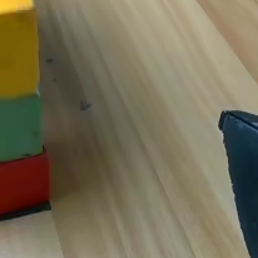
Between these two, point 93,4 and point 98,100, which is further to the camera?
point 93,4

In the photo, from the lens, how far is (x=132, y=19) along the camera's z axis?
0.340 m

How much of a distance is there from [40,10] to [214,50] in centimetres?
11.9

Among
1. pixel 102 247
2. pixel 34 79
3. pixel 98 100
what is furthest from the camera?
pixel 98 100

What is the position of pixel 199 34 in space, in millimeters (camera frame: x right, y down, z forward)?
(45, -62, 336)

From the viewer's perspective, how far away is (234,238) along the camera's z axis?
0.797 feet

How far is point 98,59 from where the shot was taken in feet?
1.024

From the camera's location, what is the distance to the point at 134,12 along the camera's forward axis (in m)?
0.346

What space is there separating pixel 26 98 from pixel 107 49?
0.460 feet

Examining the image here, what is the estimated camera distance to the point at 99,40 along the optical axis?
32.4 centimetres

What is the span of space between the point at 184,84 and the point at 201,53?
3.1 centimetres

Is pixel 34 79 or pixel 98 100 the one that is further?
pixel 98 100

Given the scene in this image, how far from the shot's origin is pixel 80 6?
344 millimetres

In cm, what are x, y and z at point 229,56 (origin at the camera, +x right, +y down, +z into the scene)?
(6.1, -4.5, 32.5)

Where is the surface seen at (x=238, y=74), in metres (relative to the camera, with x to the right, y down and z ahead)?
(0.064, -0.033, 0.315)

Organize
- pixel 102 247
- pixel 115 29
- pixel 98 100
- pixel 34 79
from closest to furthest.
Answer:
1. pixel 34 79
2. pixel 102 247
3. pixel 98 100
4. pixel 115 29

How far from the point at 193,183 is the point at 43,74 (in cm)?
11.0

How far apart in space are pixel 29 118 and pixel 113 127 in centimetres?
8.8

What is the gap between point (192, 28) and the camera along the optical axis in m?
0.340

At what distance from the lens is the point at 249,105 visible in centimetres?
29.9

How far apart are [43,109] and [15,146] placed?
78 millimetres

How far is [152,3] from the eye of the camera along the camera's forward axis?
1.162ft
